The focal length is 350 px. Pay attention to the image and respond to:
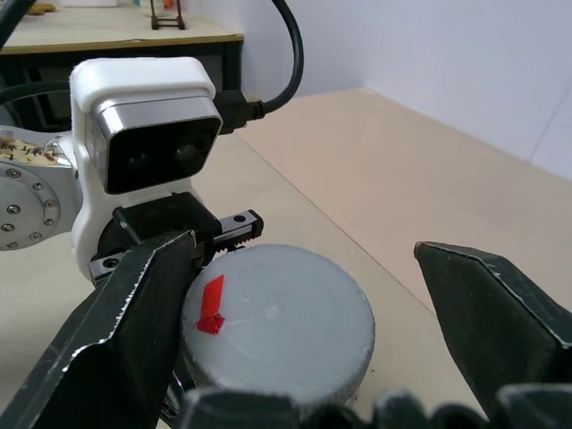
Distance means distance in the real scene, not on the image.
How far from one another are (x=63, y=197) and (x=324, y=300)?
16.5 centimetres

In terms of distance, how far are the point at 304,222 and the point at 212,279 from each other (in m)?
0.33

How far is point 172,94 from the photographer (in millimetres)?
121

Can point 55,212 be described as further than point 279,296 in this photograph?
Yes

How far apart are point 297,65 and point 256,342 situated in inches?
5.46

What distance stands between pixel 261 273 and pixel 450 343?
0.05 meters

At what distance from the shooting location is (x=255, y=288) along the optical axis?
0.09m

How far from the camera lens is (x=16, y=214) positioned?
177 mm

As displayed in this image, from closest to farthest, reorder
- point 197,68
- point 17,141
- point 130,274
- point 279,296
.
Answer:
point 130,274 < point 279,296 < point 197,68 < point 17,141

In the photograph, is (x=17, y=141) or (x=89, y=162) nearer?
(x=89, y=162)

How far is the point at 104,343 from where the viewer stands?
0.06 meters

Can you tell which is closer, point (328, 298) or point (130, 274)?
point (130, 274)

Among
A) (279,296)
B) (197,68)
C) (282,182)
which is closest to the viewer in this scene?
(279,296)

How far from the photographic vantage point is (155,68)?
0.394ft

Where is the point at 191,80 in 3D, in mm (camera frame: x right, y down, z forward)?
(-32, -47, 123)

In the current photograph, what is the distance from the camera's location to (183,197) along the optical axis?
16.7cm

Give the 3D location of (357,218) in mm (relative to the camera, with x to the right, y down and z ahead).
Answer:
(93, 6, 435)

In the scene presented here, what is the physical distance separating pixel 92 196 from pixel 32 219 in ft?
0.23

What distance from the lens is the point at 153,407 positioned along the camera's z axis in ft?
0.22

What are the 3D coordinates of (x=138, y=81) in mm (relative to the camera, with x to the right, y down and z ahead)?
(-47, -43, 114)

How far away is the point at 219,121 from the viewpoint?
0.13m

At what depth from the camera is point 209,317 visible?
84 mm
